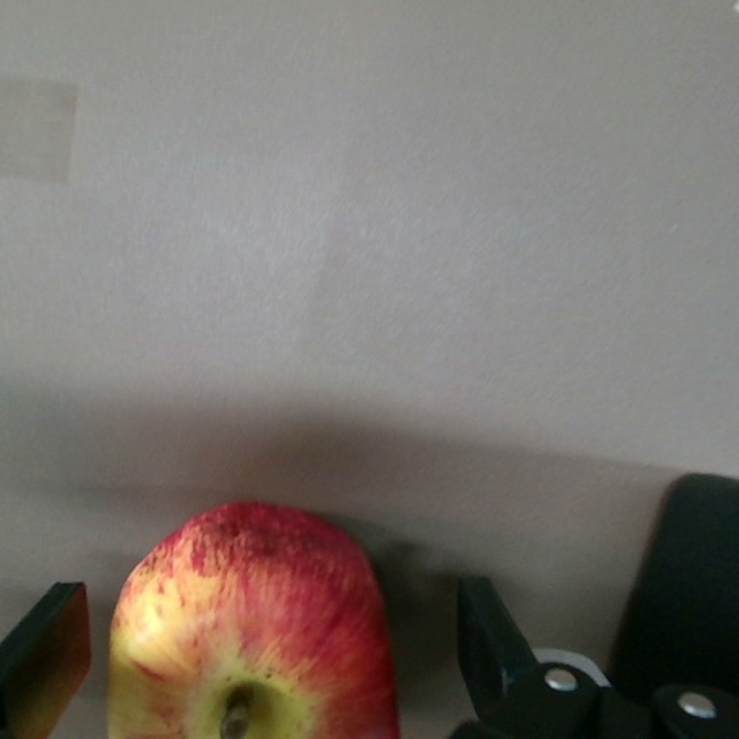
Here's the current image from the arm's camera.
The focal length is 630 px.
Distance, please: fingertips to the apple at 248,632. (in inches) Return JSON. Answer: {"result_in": 1.3}
